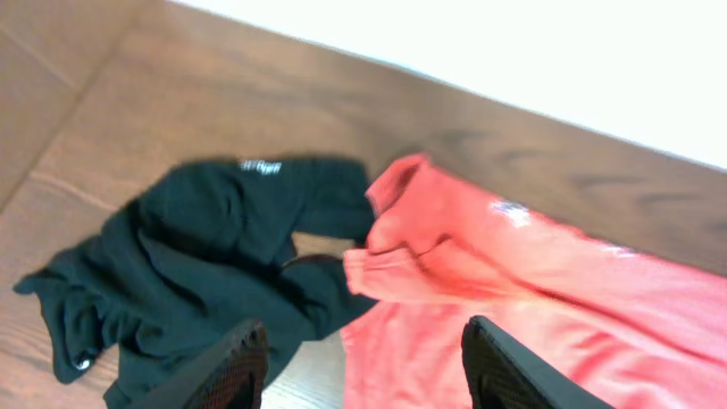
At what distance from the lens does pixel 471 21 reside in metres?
0.462

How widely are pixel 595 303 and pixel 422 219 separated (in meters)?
0.249

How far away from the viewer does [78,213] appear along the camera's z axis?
47.9 cm

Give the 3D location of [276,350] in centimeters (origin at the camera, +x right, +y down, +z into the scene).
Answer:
(-10.5, 17.0, 43.0)

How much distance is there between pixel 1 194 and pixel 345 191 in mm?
444

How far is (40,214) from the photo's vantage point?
0.476 m

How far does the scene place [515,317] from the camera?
464 millimetres

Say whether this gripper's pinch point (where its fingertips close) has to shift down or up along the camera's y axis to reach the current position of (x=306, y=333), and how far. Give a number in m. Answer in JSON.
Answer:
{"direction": "down", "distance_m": 0.112}

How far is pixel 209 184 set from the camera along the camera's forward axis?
471 millimetres

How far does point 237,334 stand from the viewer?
8.0 cm

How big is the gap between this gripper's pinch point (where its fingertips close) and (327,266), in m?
0.368

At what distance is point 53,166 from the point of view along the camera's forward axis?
49.8cm

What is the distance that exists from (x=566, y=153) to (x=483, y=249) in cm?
20.0

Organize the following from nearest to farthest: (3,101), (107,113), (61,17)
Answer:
(3,101)
(61,17)
(107,113)

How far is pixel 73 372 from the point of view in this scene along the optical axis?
0.407 metres

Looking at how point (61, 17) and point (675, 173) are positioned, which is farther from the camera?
point (675, 173)

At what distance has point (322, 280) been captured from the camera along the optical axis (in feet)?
1.463

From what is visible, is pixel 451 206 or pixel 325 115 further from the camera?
pixel 325 115

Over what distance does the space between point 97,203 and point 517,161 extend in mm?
581

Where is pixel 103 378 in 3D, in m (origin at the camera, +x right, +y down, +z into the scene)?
(-0.302, 0.200, 0.419)

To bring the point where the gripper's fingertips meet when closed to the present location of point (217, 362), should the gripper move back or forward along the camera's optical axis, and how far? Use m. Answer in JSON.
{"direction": "back", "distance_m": 0.028}

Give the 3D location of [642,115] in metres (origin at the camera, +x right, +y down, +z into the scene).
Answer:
(0.383, -0.125, 0.507)

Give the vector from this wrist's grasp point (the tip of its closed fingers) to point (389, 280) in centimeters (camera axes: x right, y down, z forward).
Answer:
(2.9, 5.9, 36.3)

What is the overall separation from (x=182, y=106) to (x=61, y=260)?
0.252 meters

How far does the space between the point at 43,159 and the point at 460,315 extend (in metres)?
0.596

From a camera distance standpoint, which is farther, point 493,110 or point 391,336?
point 493,110

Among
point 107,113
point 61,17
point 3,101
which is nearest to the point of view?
point 3,101
